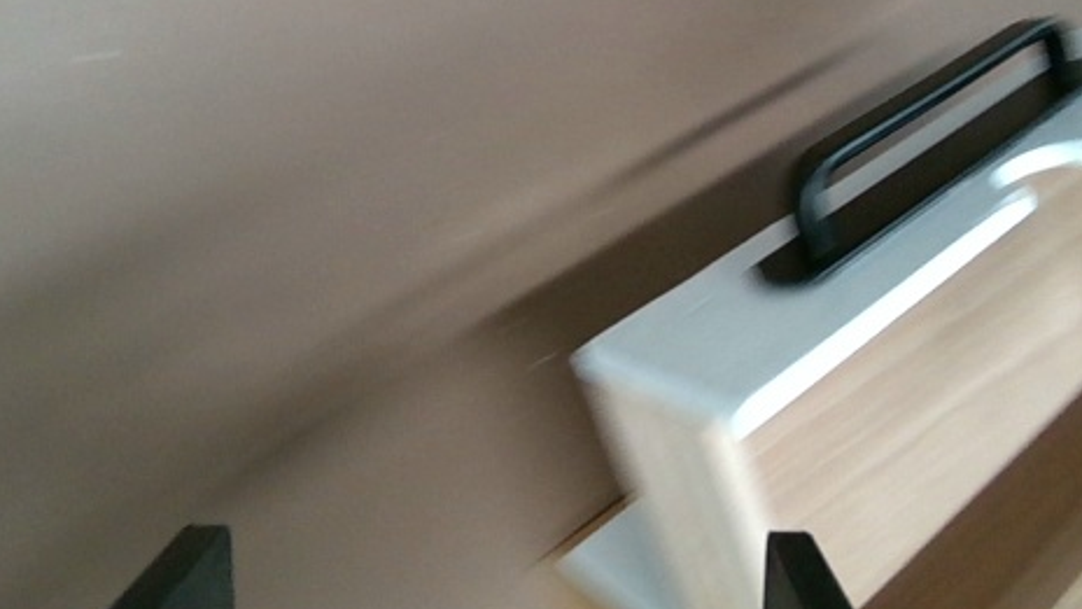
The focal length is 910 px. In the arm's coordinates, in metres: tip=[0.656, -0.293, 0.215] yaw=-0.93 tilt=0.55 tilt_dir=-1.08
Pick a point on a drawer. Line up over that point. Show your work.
Drawer: at (926, 339)
Spot straight below the gripper: (240, 294)
Gap right in the image ≈ 0.274 m
Gap up in the image ≈ -0.041 m
Image right, in the arm's axes = (cos(yaw), sin(yaw)) = (cos(-0.93), sin(-0.93)) = (0.598, -0.802)
Image up, in the arm's axes = (-sin(yaw), cos(yaw)) = (0.802, 0.598)
Move = gap right × image right + gap up × image up = 0.274 × (0.598, -0.802) + (-0.041) × (0.802, 0.598) = (0.131, -0.244) m
New position = tip + move = (0.656, -0.293) + (0.131, -0.244) = (0.787, -0.537) m
Length of the move = √(0.131² + (-0.244)²) = 0.277 m
Already lined up (within 0.02 m)? 0.277 ≥ 0.02, so no
